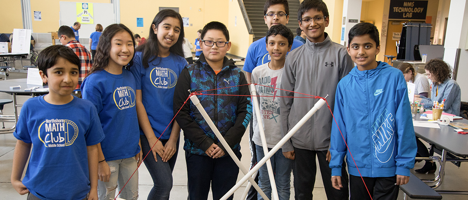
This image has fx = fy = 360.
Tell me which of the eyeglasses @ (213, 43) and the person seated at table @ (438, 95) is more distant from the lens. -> The person seated at table
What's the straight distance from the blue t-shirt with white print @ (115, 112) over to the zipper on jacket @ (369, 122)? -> About 1.28 m
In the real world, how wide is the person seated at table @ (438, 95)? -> About 0.45 m
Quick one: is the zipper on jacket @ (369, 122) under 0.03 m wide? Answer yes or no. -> Yes
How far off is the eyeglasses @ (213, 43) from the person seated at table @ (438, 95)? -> About 2.71 m
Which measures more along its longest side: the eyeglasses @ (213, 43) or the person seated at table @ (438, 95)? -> The person seated at table
